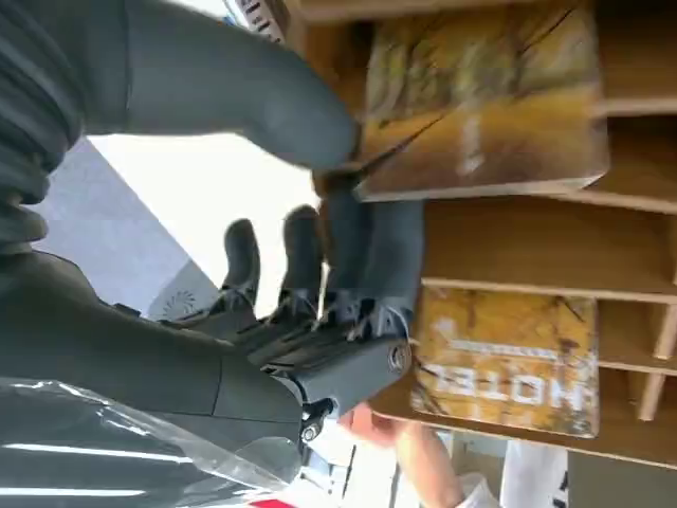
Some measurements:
Tell me the distance between the camera and point (537, 160). (Unit: centimetres) -> 9.8 centimeters
How far into the scene is the yellow card at (481, 101), counting from the camera (centimetres)? -> 10.8 centimeters
Estimate the distance from the camera to point (376, 83). (Unit: centimetres) -> 12.1 centimeters
